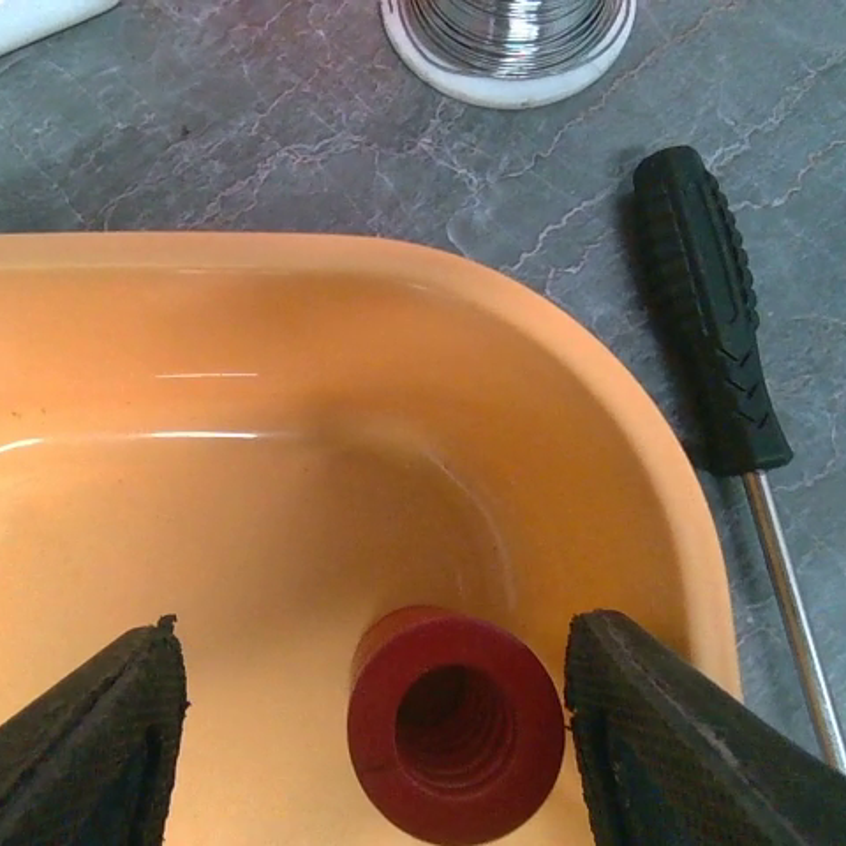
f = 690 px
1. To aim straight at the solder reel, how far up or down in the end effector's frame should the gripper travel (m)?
Go 0.083m up.
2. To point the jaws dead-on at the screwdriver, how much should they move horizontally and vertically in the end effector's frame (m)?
Move 0.073m to the right and 0.031m up.
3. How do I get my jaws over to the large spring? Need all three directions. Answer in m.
0.016m to the right, 0.020m down and 0.005m forward to reach the large spring.
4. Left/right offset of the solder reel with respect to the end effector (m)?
Just about 0.033m to the right.
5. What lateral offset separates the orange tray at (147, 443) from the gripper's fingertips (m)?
0.047m to the left or so.
